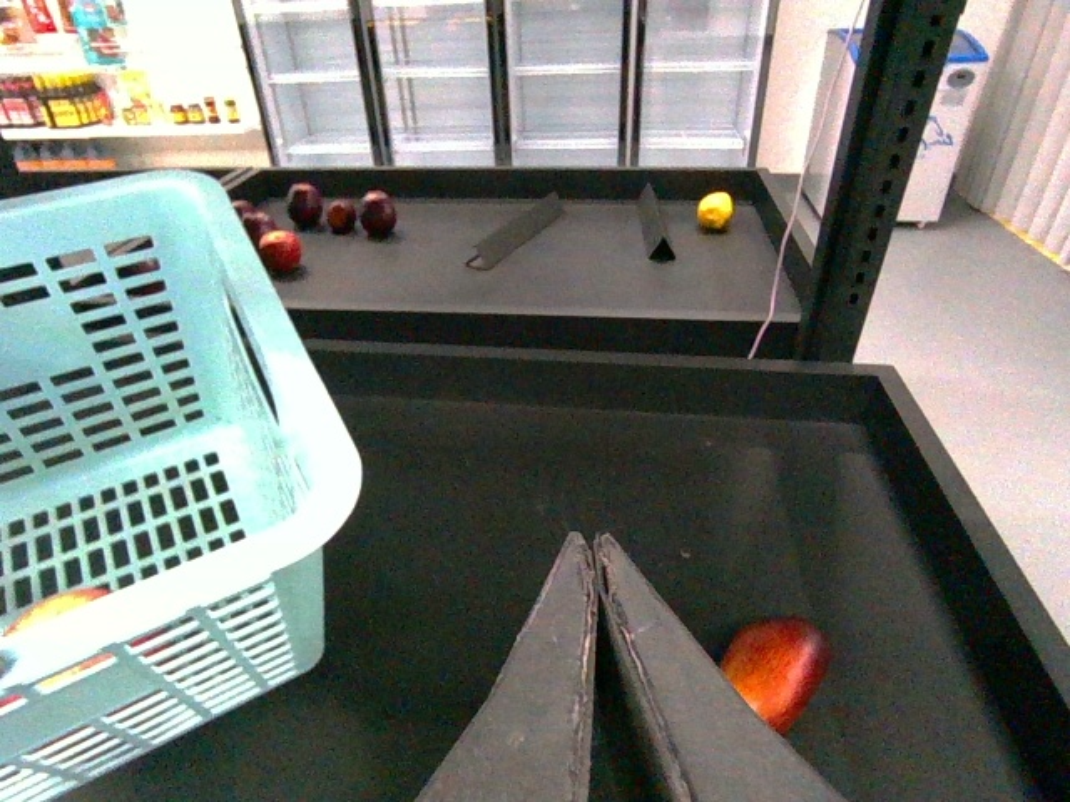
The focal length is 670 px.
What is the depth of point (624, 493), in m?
0.699
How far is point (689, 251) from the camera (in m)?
1.214
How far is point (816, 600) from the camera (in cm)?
57.5
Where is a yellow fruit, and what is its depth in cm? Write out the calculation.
Pixel: (716, 211)
Edge pixels: (715, 191), (715, 233)
Size in pixels = 233 − 191 = 42 px
Actual size ≈ 8.4 cm
Depth = focal length × actual size / size in pixels = 670 × 8.4 / 42 = 134.0 cm
